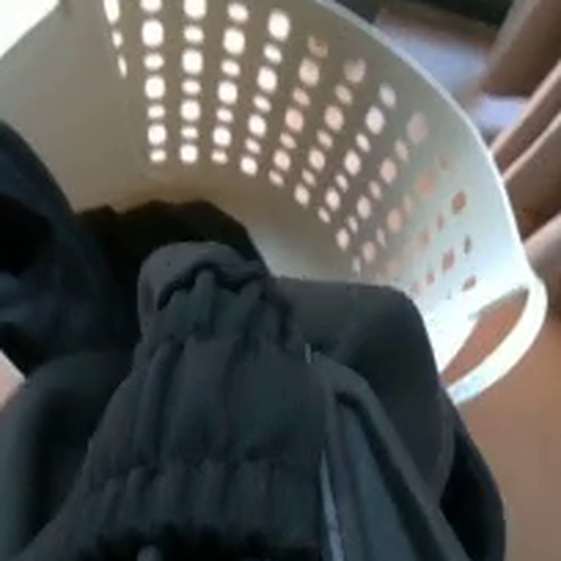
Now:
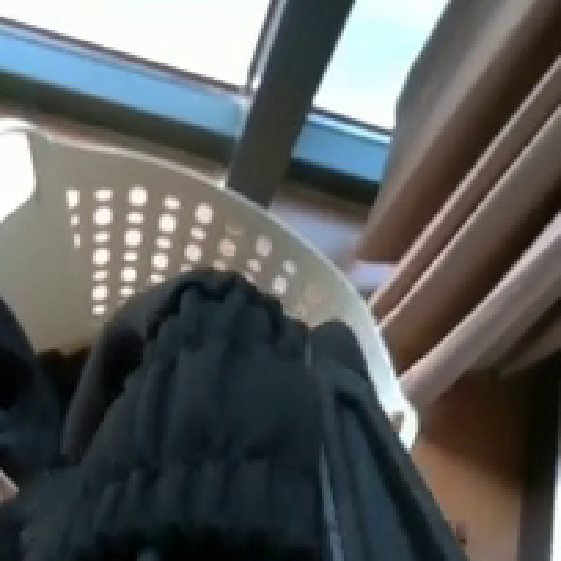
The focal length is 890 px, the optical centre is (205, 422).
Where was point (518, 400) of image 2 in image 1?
out of view
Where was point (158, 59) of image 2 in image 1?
out of view
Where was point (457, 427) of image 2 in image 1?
out of view
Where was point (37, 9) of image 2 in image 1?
out of view
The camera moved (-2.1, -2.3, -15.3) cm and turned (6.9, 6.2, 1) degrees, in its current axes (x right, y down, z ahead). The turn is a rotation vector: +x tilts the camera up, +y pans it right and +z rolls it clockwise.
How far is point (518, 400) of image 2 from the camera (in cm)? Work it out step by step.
Same point in image 1: out of view, so can't triangulate
Depth by eye ≈ 115.3 cm
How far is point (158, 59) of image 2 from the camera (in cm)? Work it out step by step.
Same point in image 1: out of view, so can't triangulate
Depth by eye ≈ 143.4 cm
